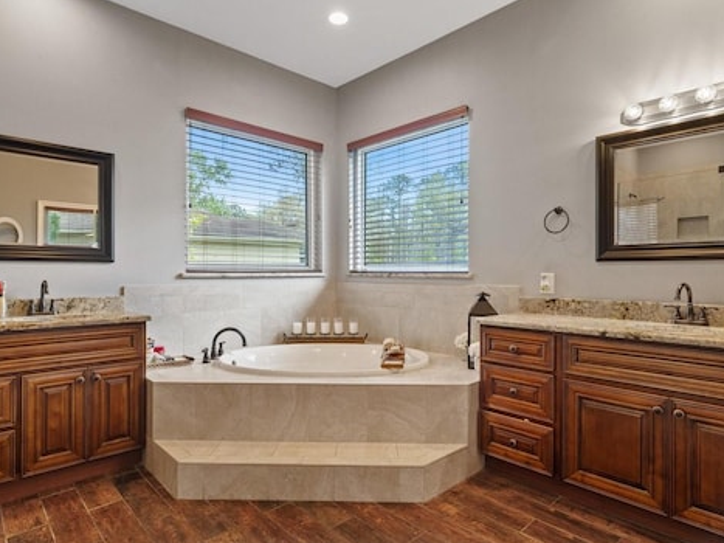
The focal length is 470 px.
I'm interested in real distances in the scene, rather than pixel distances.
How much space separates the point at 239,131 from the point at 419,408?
2.51m

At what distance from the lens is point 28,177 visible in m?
2.71

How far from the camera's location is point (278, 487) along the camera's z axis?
88.4 inches

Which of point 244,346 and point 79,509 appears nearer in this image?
point 79,509

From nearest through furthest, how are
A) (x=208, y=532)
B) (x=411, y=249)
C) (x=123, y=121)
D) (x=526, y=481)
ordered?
(x=208, y=532) < (x=526, y=481) < (x=123, y=121) < (x=411, y=249)

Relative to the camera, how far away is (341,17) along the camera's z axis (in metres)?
3.19

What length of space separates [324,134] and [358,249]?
1082mm

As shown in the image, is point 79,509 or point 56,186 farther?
point 56,186

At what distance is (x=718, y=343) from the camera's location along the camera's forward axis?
1.80 meters

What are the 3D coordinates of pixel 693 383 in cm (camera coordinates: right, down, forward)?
(133, 45, 188)

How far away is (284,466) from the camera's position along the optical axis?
225 centimetres

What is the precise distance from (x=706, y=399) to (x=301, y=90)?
3.56 metres

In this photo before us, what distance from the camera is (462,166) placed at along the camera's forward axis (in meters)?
3.41

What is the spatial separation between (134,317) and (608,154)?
111 inches

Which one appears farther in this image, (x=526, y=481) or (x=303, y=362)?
(x=303, y=362)

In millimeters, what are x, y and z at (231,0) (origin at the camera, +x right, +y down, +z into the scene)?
(-829, -1718, 2996)

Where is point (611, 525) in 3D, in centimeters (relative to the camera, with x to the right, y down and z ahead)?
(110, 112, 206)

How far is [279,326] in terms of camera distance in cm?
385

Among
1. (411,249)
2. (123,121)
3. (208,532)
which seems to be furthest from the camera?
(411,249)

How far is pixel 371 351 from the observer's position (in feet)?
11.5

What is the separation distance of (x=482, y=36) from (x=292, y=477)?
120 inches

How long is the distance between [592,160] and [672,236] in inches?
23.9

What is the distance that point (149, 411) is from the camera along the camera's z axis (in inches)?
102
